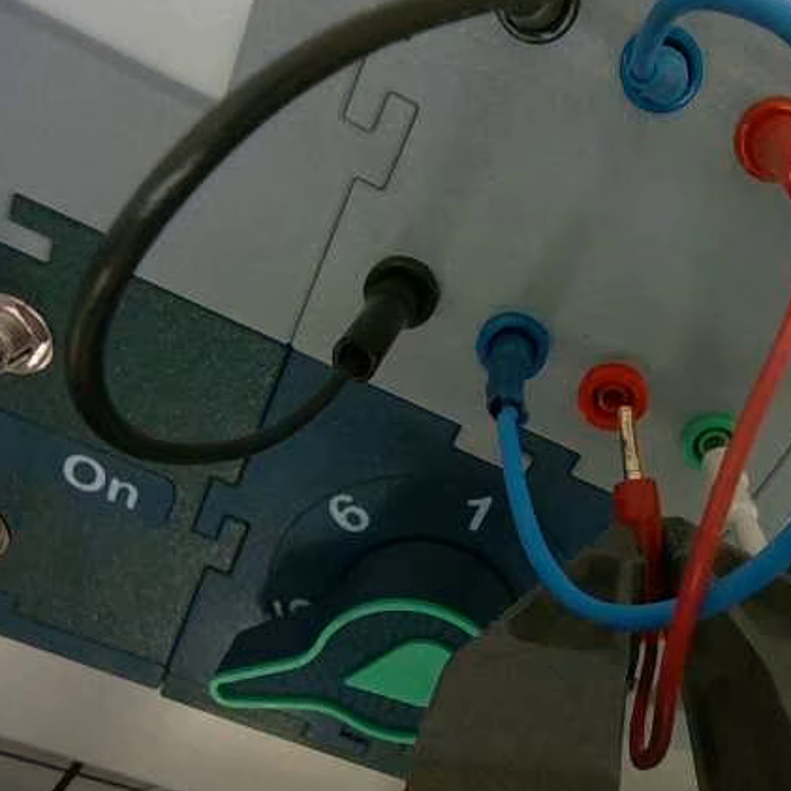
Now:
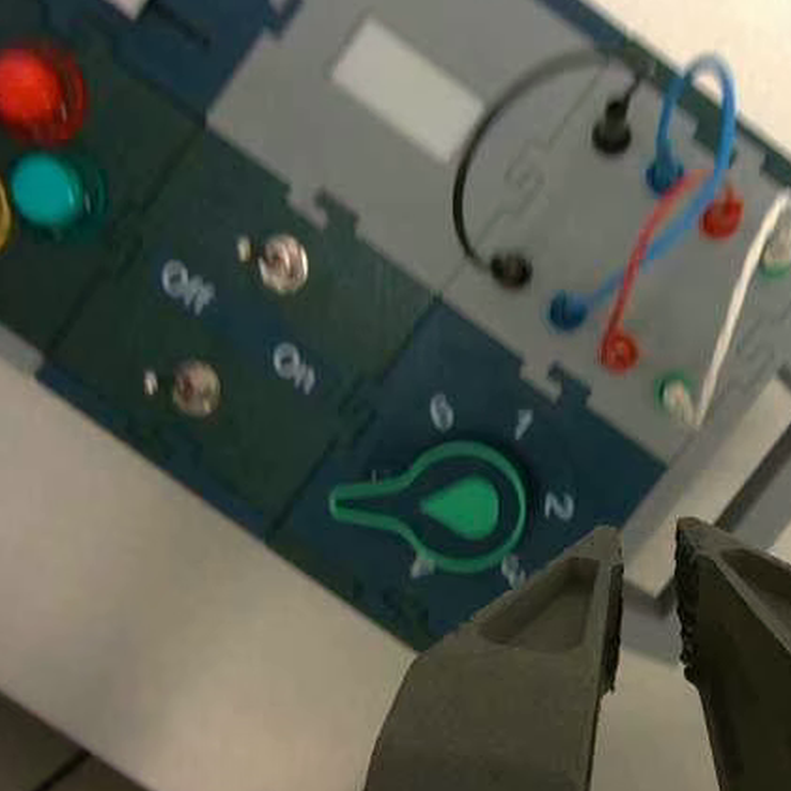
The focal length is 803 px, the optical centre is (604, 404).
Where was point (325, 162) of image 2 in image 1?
out of view
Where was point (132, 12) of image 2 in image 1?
out of view
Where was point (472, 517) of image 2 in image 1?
[425, 686]
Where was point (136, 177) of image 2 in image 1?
out of view
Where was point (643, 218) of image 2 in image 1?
[628, 160]
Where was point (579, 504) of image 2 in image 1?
hidden
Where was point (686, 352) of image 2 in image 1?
[733, 381]
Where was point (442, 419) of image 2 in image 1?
[354, 524]
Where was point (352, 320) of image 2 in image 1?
[158, 401]
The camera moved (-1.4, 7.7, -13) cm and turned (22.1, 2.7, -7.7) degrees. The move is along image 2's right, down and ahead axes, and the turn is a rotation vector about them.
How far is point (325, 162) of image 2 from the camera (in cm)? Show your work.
Same point in image 1: out of view, so can't triangulate
Depth by eye: about 27.4 cm
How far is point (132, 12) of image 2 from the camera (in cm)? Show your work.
Same point in image 1: out of view, so can't triangulate
Depth by eye: about 26.5 cm
